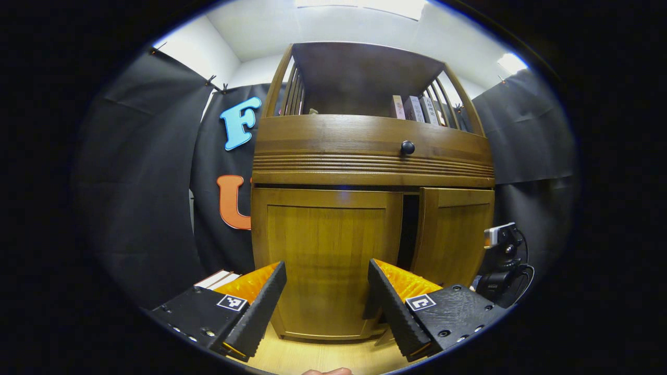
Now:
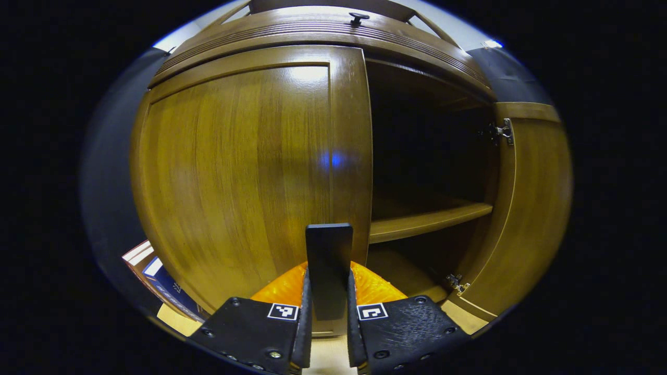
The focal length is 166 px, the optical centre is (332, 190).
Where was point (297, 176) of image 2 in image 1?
[367, 262]
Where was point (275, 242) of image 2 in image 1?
[351, 287]
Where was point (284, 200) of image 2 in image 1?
[360, 271]
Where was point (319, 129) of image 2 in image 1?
[379, 243]
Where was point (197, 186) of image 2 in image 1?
[316, 264]
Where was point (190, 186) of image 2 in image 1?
[312, 263]
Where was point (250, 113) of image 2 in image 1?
[349, 235]
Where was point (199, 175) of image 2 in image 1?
[319, 259]
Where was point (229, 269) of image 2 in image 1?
[320, 299]
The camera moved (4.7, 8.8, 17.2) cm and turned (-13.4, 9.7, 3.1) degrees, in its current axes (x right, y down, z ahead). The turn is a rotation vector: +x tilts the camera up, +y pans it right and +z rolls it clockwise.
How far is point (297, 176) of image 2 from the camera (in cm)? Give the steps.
In image 1: (367, 262)
Lens distortion: too large to triangulate
Depth by eye ≈ 12.4 cm
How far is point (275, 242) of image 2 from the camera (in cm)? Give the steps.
In image 1: (351, 287)
Lens distortion: too large to triangulate
Depth by eye ≈ 13.3 cm
